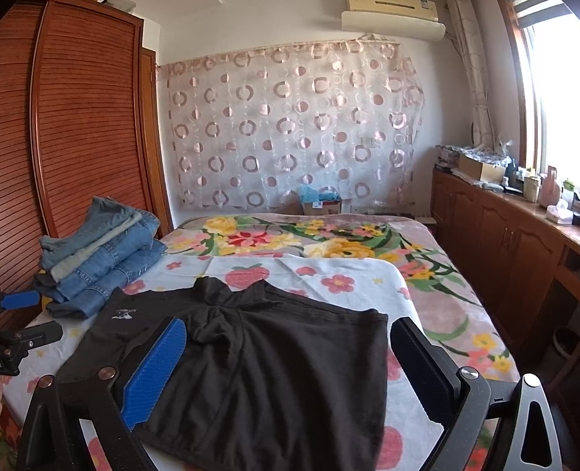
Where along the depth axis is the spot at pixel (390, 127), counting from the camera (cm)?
179.4 centimetres or so.
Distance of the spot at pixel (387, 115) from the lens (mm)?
1767 millimetres or so.
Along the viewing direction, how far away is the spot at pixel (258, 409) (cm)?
That's 20.9 centimetres.
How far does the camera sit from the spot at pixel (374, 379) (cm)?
Depth: 23.2 centimetres.
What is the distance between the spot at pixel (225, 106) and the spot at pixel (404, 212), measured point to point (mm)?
My estimate is 1719 millimetres.
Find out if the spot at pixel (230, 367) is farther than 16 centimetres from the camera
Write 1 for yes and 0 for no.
1
